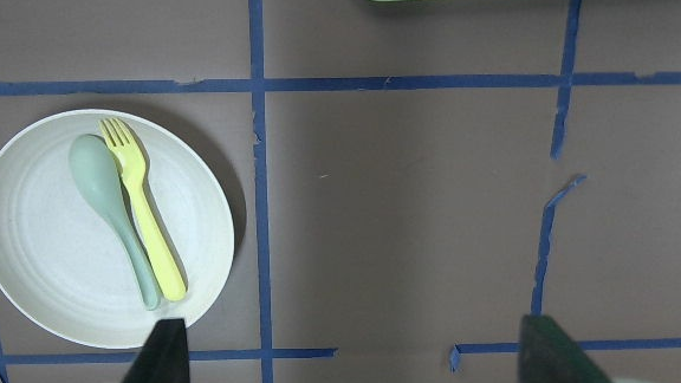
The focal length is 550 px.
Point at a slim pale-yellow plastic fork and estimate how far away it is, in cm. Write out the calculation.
Location: (120, 141)
Edges: (113, 119), (180, 299)
Apparent size = sqrt((180 - 113)**2 + (299 - 119)**2) = 192 px
Actual size ~ 15.5 cm
Distance = focal length * actual size / apparent size = 550 * 15.5 / 192 = 44.4 cm
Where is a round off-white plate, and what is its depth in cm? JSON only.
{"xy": [57, 261], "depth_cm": 45.7}
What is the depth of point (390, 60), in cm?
42.2
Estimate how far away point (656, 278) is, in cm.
48.0
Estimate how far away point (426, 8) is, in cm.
41.1
